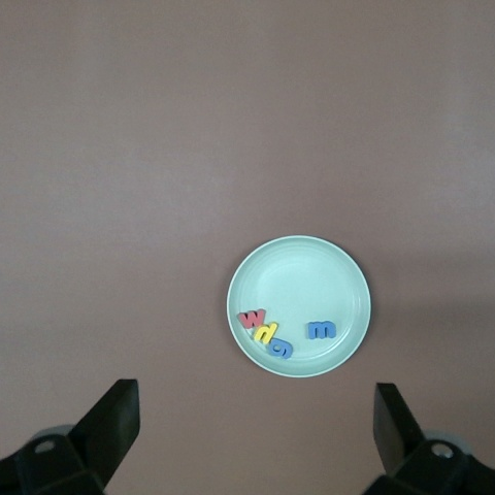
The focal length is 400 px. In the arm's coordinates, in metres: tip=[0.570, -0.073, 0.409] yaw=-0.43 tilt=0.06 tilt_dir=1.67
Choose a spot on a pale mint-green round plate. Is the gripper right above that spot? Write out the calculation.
Pale mint-green round plate: pixel (303, 278)
Where the gripper would land: (285, 284)
Offset right in the picture ~ 0.027 m
Offset up in the picture ~ 0.008 m
Picture right, in the arm's axes = (cos(yaw), sin(yaw)) = (cos(-0.43), sin(-0.43)) = (0.909, -0.417)
Picture up, in the arm's axes = (-sin(yaw), cos(yaw)) = (0.417, 0.909)
Move = offset right * picture right + offset up * picture up = 0.027 * (0.909, -0.417) + 0.008 * (0.417, 0.909) = (0.028, -0.004) m
Goal = tip + move = (0.570, -0.073) + (0.028, -0.004) = (0.598, -0.077) m
Length of the move = sqrt(0.028**2 + (-0.004)**2) = 0.028 m
Lined up (within 0.02 m)? 0.028 >= 0.02, so no
